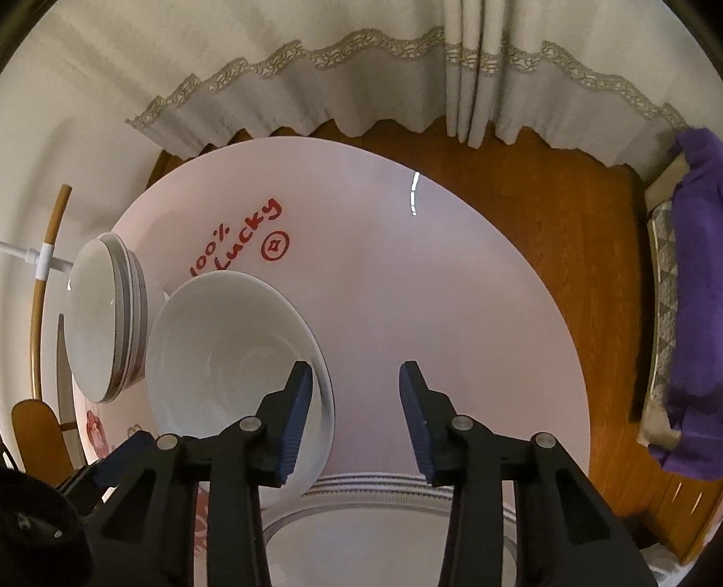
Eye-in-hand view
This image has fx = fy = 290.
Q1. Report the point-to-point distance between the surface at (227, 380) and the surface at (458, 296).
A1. 13.5 centimeters

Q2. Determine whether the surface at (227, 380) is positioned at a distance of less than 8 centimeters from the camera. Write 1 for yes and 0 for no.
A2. 0

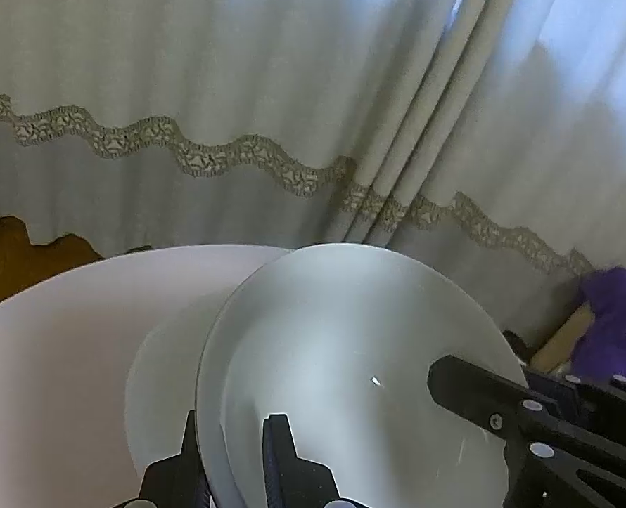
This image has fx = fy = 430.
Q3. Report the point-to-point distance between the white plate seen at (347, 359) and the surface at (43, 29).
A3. 80.5 centimeters

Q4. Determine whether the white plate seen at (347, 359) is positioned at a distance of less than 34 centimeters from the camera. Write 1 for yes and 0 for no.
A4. 1

